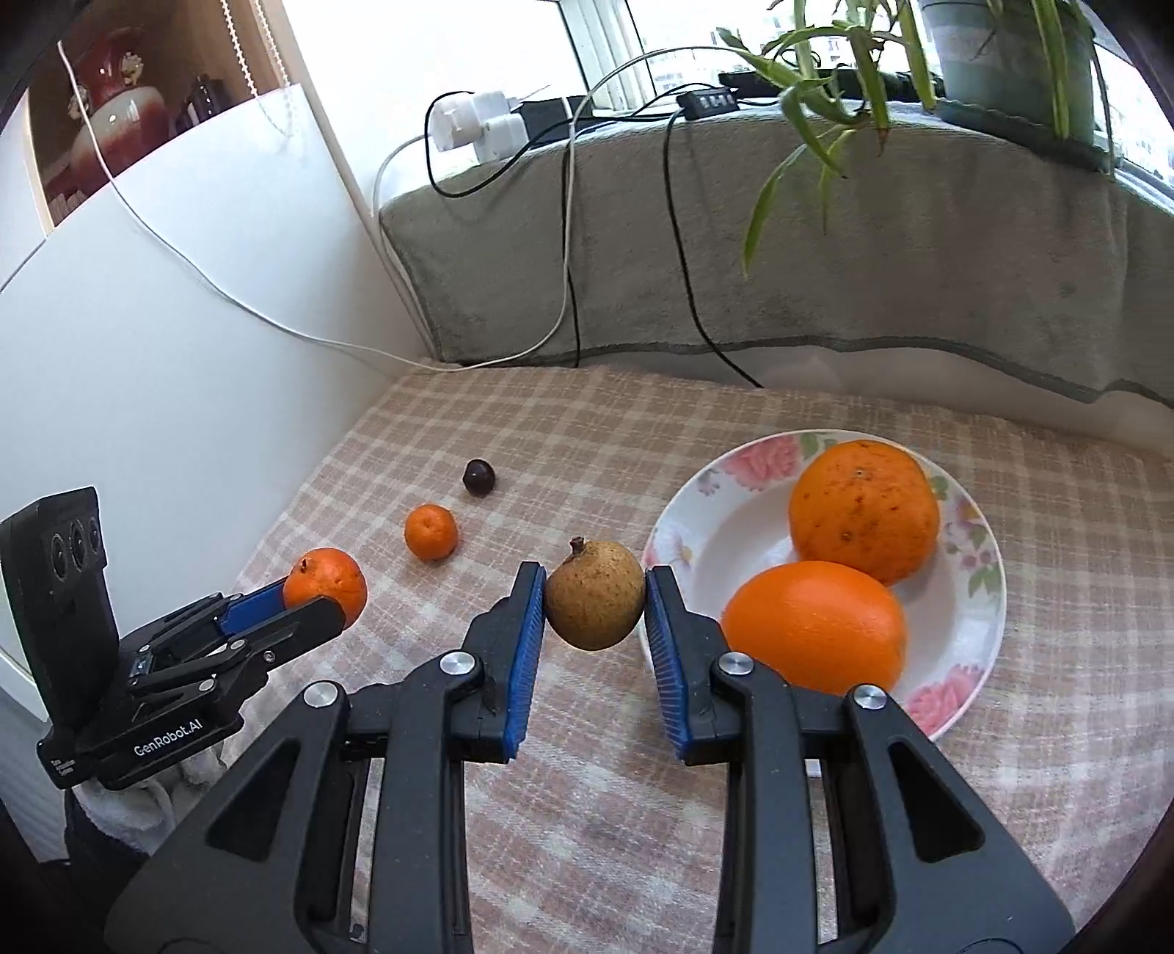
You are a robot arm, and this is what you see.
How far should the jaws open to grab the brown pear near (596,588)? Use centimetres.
About 2.4 centimetres
